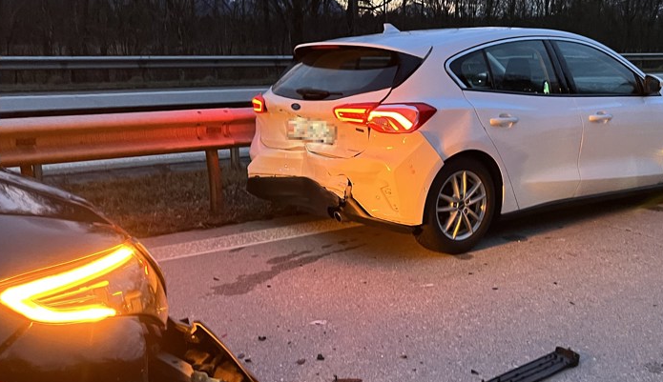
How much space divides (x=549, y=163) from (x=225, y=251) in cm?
265

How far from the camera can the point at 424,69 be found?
5.23 m

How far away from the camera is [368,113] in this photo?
509 cm

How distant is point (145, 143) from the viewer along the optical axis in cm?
635

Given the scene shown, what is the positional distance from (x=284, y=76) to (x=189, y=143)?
1122 mm

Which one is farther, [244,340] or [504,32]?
[504,32]

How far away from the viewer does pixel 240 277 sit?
507cm

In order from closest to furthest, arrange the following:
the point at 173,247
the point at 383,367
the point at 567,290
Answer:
the point at 383,367 → the point at 567,290 → the point at 173,247

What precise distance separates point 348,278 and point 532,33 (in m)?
2.64

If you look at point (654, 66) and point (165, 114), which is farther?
point (654, 66)

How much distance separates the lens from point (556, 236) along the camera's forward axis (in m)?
6.01

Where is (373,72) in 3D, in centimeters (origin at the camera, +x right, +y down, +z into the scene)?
(30, -85, 533)

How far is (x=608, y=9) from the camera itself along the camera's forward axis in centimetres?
3941

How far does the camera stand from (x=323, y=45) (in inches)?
228

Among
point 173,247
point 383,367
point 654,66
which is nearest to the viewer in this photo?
point 383,367

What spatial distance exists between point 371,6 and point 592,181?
26.0 metres

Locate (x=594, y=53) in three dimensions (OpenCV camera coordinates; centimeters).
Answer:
(229, -120, 634)

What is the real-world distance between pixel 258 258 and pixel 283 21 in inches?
959

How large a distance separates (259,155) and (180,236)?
94 cm

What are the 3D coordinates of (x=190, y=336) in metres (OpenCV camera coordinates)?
(-0.46, 0.48, 2.42)

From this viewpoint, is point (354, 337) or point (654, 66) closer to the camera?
point (354, 337)

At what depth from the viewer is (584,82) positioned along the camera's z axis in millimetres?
6150

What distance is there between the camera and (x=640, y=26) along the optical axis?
39.9m
